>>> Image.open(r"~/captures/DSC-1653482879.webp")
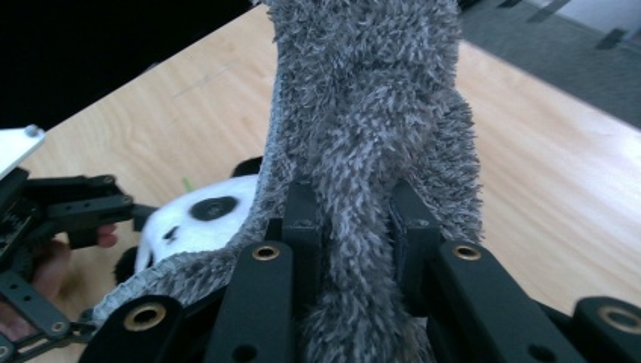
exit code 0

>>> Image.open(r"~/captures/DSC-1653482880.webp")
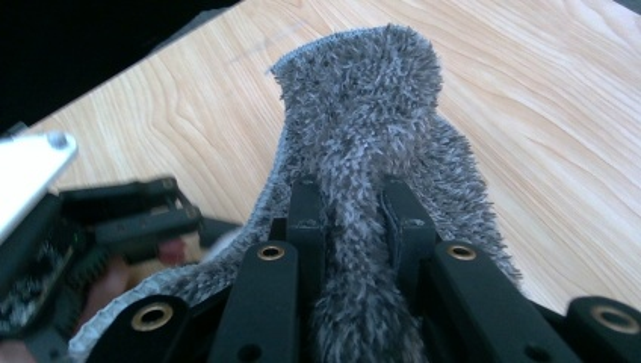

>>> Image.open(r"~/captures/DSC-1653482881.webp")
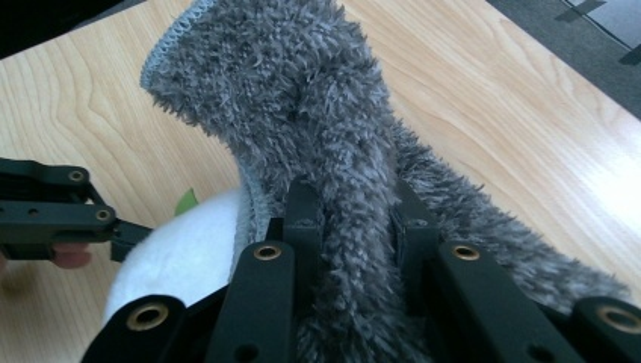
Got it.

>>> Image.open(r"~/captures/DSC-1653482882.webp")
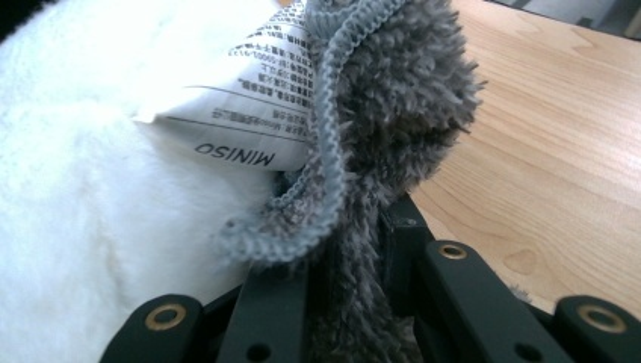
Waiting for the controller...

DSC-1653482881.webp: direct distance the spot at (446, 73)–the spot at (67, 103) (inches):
12.3
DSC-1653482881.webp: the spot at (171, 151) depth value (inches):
9.7
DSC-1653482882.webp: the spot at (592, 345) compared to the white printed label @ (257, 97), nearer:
spot at (592, 345)
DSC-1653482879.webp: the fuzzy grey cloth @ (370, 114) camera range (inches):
3.8
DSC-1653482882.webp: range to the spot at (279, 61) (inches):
3.1
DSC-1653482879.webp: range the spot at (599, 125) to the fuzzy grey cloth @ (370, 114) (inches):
12.4
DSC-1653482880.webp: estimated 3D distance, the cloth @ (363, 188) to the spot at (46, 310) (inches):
5.4
